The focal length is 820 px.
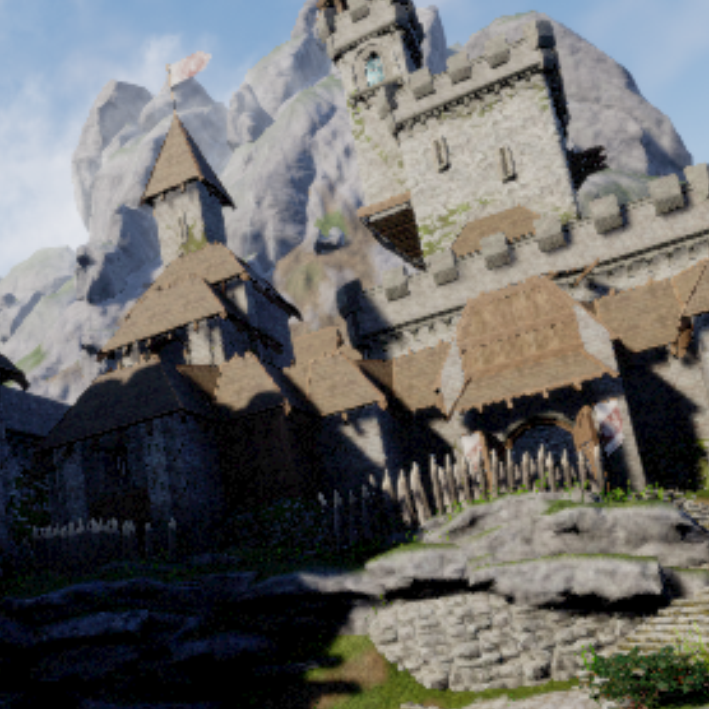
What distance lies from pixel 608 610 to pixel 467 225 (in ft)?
124

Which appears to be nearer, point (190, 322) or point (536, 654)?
point (536, 654)

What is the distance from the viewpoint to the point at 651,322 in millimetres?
34808

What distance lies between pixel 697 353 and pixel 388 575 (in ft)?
53.7

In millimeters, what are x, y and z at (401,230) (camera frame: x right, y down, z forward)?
(3066, -8472, 61779)

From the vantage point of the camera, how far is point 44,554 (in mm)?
24440

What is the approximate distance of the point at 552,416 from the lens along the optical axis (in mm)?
31845

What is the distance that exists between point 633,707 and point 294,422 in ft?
62.9

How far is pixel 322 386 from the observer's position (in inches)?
1412

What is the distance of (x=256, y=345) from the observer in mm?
40683

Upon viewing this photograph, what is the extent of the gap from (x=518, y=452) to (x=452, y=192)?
21133mm

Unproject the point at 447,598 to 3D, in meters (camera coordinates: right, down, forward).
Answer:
(2.65, 7.13, 23.33)

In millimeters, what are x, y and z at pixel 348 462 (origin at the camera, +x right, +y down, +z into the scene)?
(-358, 4664, 34019)

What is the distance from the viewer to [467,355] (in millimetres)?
33593

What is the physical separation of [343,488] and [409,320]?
1867 cm

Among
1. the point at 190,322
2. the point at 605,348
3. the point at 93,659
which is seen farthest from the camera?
the point at 190,322

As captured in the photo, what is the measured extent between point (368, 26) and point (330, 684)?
54.9 meters

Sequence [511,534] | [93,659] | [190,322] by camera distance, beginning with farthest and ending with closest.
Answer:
[190,322]
[511,534]
[93,659]

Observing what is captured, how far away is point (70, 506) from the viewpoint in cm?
3077

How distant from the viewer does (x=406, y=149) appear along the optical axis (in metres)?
59.8

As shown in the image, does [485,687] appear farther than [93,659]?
Yes

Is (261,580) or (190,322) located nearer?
(261,580)

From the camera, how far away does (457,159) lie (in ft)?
191
